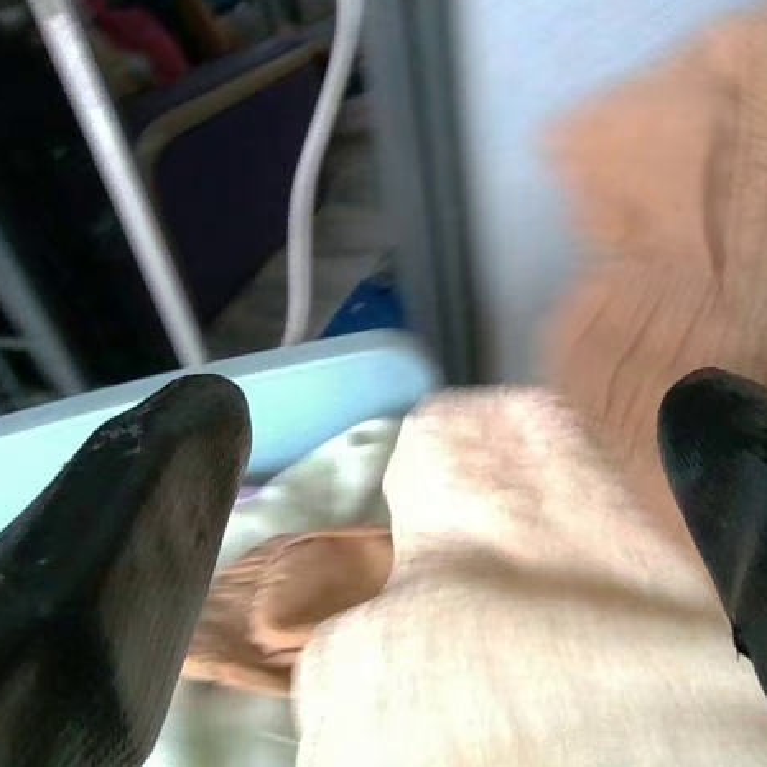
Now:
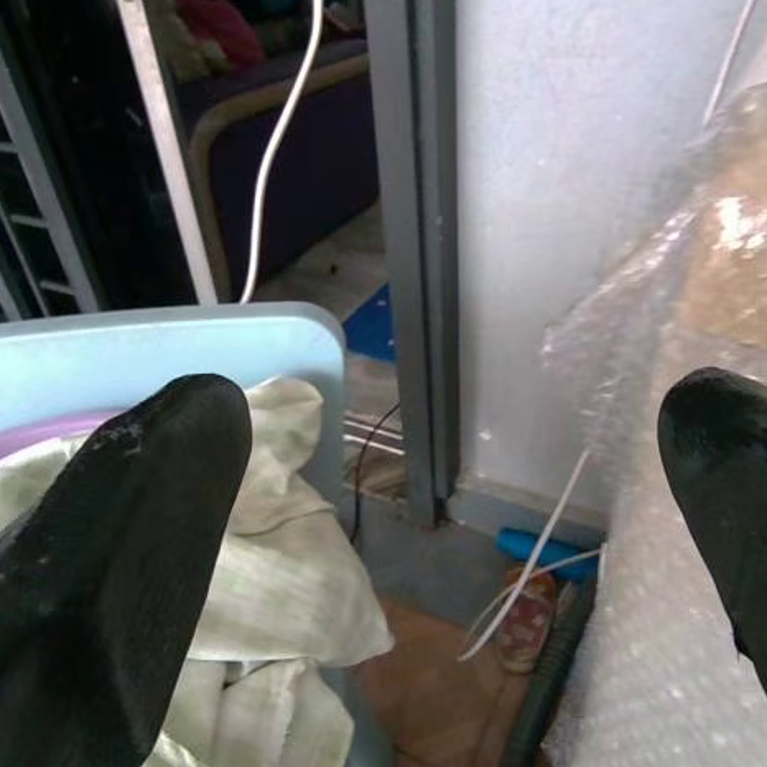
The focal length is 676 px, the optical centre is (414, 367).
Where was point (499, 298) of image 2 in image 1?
[515, 289]
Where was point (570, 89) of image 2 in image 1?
[579, 55]
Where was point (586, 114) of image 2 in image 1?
[599, 80]
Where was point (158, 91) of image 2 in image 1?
[101, 113]
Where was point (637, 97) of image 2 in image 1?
[654, 55]
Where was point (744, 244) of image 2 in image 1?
out of view
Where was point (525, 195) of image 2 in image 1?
[536, 175]
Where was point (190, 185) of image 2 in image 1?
[147, 212]
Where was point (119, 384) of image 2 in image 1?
hidden
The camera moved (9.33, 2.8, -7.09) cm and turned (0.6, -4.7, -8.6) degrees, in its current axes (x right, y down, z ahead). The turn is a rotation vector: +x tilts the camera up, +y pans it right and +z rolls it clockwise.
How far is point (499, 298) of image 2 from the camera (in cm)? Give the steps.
Same point in image 1: (515, 289)
Lens distortion: small
With the camera's turn undone = (515, 289) rotated by (-0.6, 4.7, 8.6) degrees = (582, 315)
Shift in x = 582 − 499 = 83 px
Pixels from centre = 582 − 414 = 168 px
Depth = (focal length × move right − pixels from centre × move ahead) ÷ shift = (676 × 9.33 − 168 × (-7.09)) ÷ 83 = (6307.08 − (-1191.12)) ÷ 83 = 7498.2 ÷ 83 = 90.3 cm
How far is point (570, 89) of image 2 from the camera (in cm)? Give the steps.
Same point in image 1: (579, 55)
Lens distortion: small
With the camera's turn undone = (579, 55) rotated by (-0.6, 4.7, 8.6) degrees = (684, 88)
Shift in x = 684 − 570 = 114 px
Pixels from centre = 684 − 414 = 270 px
Depth = (focal length × move right − pixels from centre × move ahead) ÷ shift = (676 × 9.33 − 270 × (-7.09)) ÷ 114 = (6307.08 − (-1914.3)) ÷ 114 = 8221.38 ÷ 114 = 72.1 cm
